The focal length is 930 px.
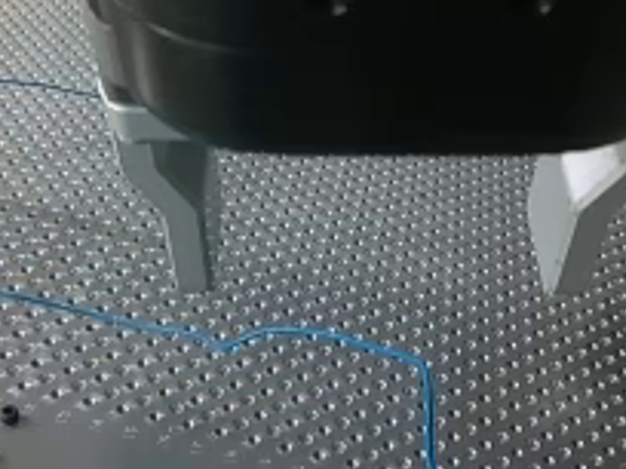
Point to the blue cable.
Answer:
(428,406)

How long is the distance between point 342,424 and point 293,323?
0.092 metres

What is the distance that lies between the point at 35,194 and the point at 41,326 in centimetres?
14.6

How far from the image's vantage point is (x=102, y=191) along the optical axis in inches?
28.60

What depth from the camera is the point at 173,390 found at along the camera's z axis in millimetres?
573

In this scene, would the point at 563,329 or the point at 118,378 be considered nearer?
the point at 118,378

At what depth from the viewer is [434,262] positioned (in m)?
0.730

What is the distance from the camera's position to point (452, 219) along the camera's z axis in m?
0.783

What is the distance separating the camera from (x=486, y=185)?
836mm

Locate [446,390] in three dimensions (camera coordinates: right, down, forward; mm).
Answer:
(88, 103, 616)

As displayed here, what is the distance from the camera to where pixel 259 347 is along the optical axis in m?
0.616

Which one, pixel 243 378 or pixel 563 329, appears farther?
pixel 563 329

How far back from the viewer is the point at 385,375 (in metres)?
0.616

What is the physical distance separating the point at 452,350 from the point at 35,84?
0.450m

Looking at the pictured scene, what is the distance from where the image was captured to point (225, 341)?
2.020ft

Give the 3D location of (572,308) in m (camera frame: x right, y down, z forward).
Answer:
(0.197, 0.056, 0.712)

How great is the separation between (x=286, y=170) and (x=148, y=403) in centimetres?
29.4

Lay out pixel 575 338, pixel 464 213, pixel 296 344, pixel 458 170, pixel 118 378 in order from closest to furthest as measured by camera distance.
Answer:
1. pixel 118 378
2. pixel 296 344
3. pixel 575 338
4. pixel 464 213
5. pixel 458 170
